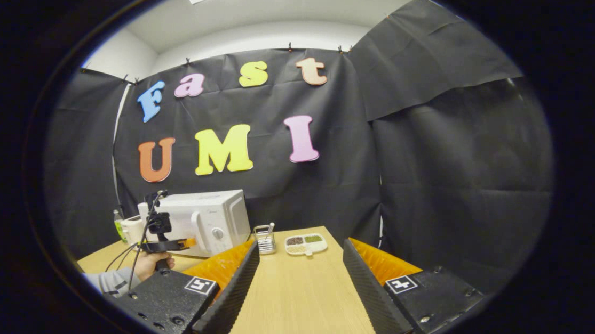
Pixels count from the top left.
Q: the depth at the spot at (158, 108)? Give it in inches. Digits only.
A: 33.2
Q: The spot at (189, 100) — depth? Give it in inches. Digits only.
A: 35.3
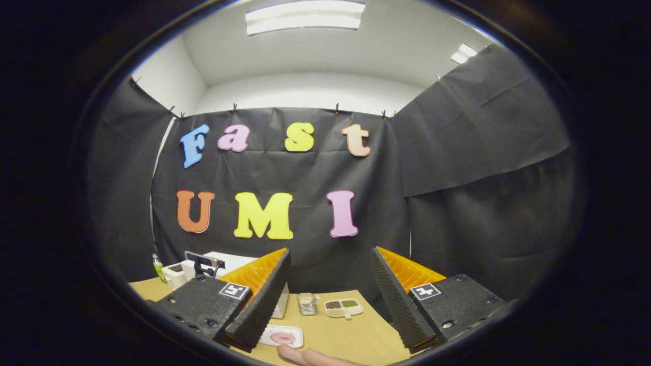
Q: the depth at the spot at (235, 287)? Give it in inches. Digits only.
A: 2.5
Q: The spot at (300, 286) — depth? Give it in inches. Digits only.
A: 32.1
